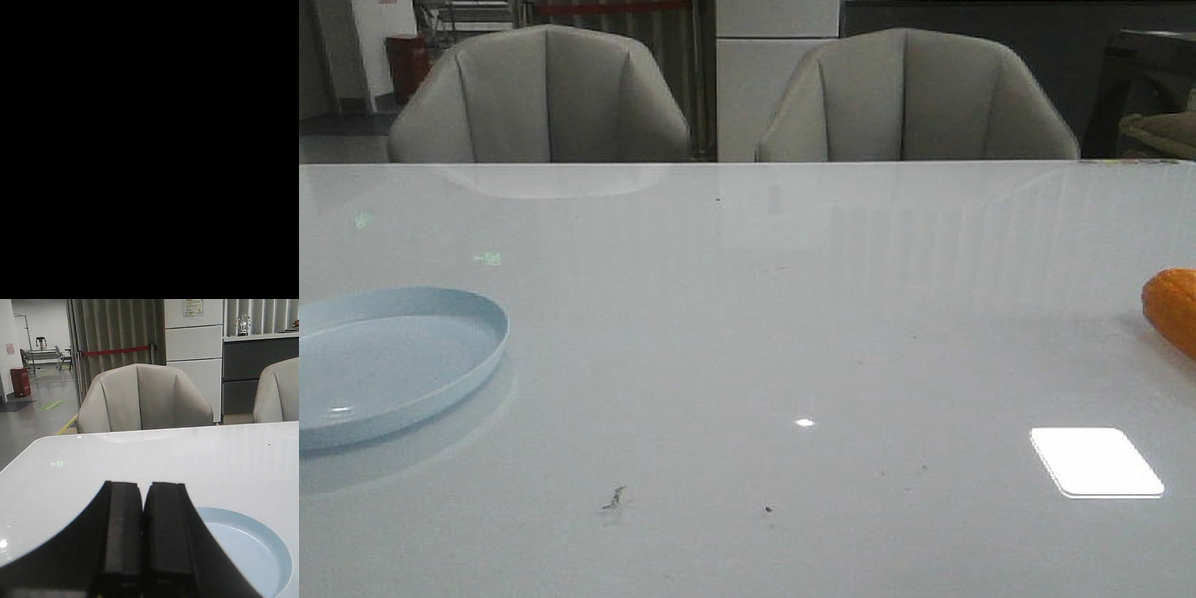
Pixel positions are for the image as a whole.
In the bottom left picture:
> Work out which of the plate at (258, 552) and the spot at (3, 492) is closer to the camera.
The plate at (258, 552).
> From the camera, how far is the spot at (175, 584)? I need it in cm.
7.1 cm.
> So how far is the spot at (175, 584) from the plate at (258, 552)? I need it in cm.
36.5 cm.
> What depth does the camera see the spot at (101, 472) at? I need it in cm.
65.2 cm.
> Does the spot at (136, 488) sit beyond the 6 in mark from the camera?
Nope.
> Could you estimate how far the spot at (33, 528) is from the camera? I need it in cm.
47.6 cm.
